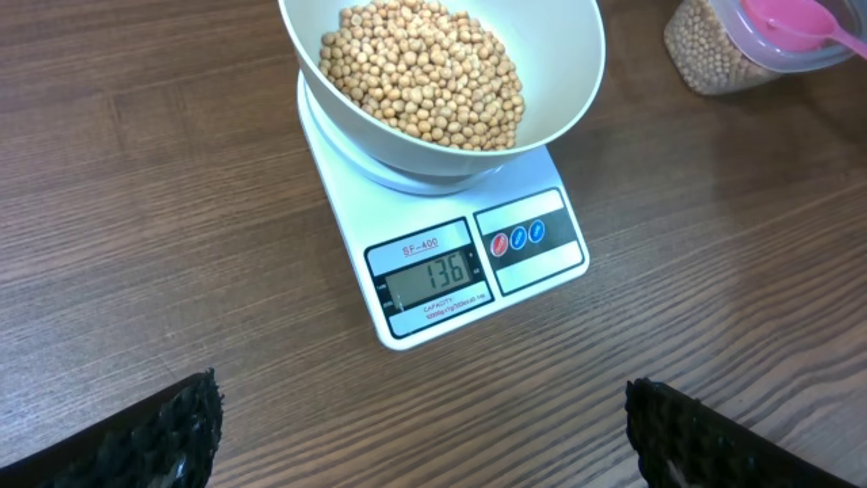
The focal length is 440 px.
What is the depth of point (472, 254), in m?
0.271
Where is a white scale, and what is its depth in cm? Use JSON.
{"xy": [465, 243], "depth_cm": 27.1}
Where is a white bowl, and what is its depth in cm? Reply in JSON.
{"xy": [549, 33], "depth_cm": 26.3}
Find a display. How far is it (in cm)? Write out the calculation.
Location: (440, 273)
Opposite edges: (391, 294), (467, 264)
Size in the image = sqrt((467 - 391)^2 + (294 - 264)^2) = 82 px
Physical size ≈ 5.0 cm
Distance = focal length * physical size / size in the image = 440 * 5.0 / 82 = 26.8 cm
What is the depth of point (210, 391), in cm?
9.2
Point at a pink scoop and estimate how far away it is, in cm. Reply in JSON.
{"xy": [795, 22], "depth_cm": 34.6}
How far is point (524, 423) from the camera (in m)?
0.271
